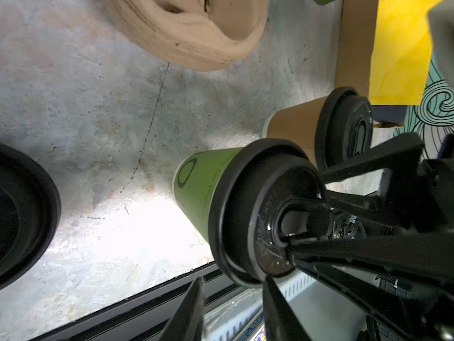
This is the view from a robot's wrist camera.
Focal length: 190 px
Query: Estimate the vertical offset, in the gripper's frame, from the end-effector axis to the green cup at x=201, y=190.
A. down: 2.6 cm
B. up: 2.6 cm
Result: B
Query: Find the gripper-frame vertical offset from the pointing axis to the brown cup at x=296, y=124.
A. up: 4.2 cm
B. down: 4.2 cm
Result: A
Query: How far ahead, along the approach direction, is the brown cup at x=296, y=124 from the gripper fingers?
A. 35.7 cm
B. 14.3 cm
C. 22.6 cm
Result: B
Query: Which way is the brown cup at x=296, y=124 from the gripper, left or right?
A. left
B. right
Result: B
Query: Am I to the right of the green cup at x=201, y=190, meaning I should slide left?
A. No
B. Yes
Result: B
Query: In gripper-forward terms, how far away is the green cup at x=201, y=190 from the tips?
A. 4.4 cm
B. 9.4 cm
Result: A
